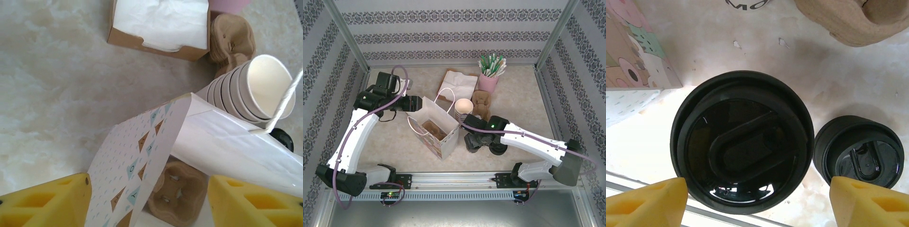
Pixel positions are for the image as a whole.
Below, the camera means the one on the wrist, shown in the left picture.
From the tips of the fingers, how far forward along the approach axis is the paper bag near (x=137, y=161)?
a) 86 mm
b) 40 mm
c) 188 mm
b)
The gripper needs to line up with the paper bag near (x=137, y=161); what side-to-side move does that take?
left by 9 mm
